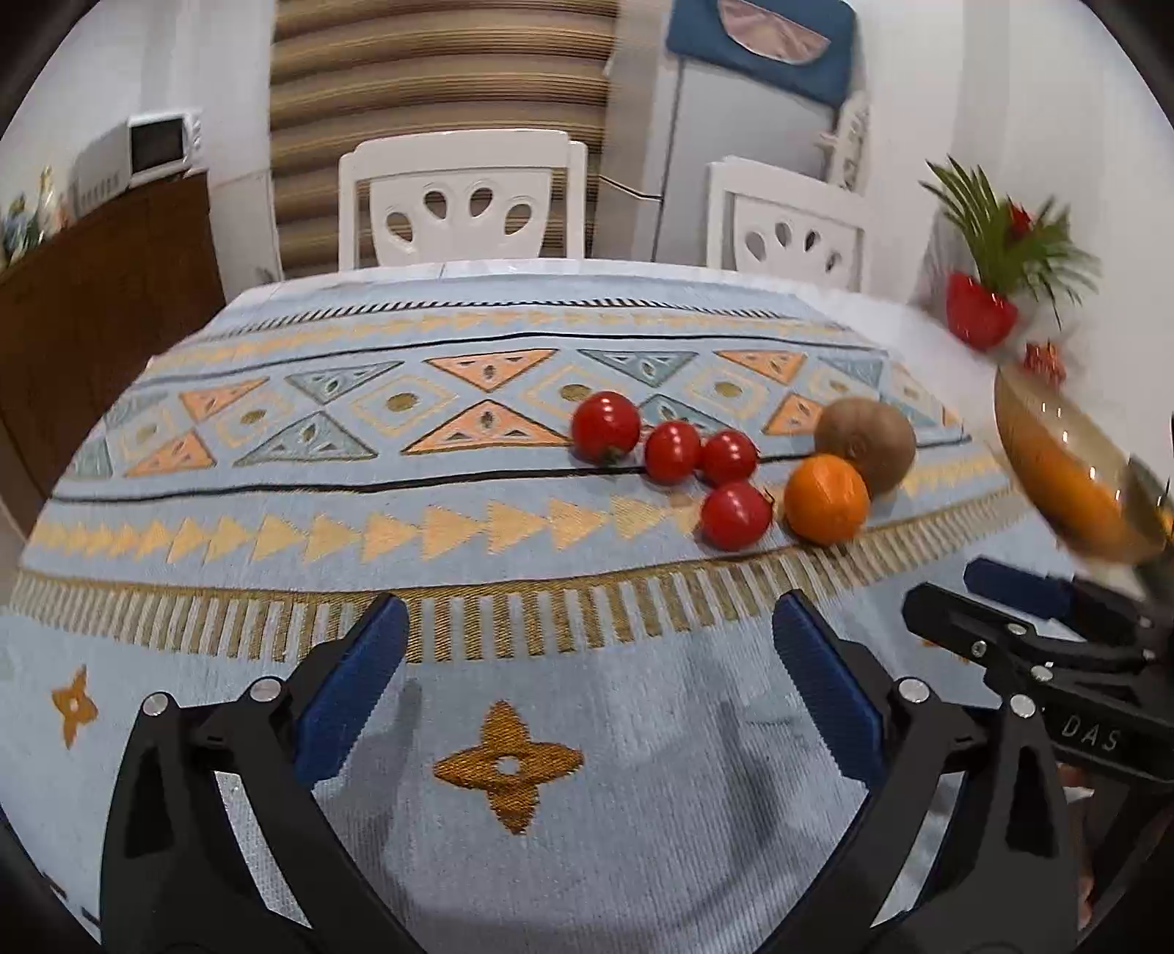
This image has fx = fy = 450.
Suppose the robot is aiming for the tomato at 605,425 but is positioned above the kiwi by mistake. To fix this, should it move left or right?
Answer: left
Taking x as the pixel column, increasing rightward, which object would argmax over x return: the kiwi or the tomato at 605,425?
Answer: the kiwi
